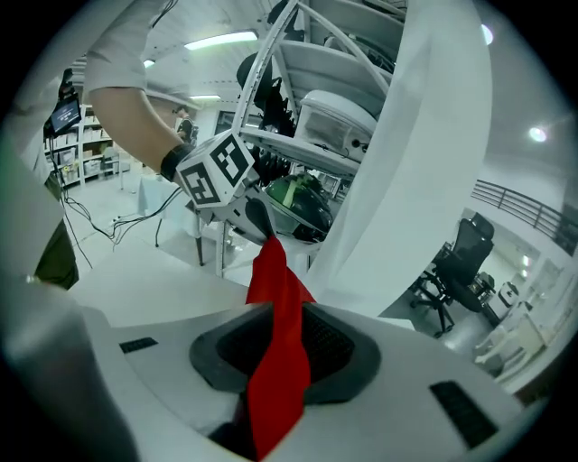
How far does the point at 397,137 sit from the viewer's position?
0.680 feet

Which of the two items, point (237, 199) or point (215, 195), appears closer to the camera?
point (215, 195)

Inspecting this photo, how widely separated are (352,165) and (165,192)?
1.102 metres

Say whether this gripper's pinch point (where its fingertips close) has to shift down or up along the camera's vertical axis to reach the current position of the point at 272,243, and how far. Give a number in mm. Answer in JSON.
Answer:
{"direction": "up", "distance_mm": 39}

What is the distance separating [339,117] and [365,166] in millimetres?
233

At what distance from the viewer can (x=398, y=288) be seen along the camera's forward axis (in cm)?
32.0

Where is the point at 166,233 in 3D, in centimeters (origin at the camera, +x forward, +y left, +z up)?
(118.7, 132.6, 2.4)

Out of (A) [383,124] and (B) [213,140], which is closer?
(B) [213,140]

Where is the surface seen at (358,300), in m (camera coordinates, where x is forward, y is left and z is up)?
(0.356, -0.208, -0.192)

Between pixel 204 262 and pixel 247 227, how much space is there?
1.131 metres

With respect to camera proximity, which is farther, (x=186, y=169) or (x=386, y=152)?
(x=386, y=152)

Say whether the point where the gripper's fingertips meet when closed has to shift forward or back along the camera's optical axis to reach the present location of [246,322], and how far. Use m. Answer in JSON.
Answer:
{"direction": "back", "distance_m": 0.035}

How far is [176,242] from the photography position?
3.759ft

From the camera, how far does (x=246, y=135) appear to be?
1.415 ft

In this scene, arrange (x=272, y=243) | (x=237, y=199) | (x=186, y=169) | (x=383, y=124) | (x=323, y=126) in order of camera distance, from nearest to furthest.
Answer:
(x=186, y=169) → (x=237, y=199) → (x=272, y=243) → (x=383, y=124) → (x=323, y=126)

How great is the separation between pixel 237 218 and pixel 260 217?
67 mm

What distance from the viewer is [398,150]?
7.88 inches

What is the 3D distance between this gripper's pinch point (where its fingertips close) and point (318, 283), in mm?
339

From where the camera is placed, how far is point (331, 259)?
15.27 inches

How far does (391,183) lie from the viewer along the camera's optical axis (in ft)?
0.698

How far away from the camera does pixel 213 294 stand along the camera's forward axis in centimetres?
16.5

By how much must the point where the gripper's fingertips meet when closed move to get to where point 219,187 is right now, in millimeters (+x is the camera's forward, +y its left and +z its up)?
(36, 72, 109)

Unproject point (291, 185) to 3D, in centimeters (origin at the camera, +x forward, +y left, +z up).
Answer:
(60.7, -1.1, 23.1)

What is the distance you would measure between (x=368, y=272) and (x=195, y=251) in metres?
1.372

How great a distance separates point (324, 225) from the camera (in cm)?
65.5

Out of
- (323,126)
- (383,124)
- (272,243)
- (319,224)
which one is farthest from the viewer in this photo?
(319,224)

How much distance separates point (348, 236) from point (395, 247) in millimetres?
116
